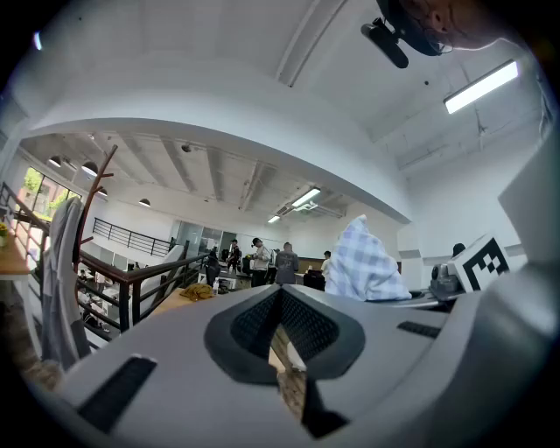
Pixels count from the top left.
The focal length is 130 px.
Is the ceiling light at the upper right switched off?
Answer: No, it's lit.
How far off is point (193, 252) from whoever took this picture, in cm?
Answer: Around 584 cm
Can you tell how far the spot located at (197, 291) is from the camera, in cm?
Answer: Around 115 cm
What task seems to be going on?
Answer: Someone seems to be using a gripper to handle a light checkered cloth.
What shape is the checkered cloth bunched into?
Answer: It rises into a rough cone with a pointed top.
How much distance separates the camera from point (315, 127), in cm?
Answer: Around 136 cm
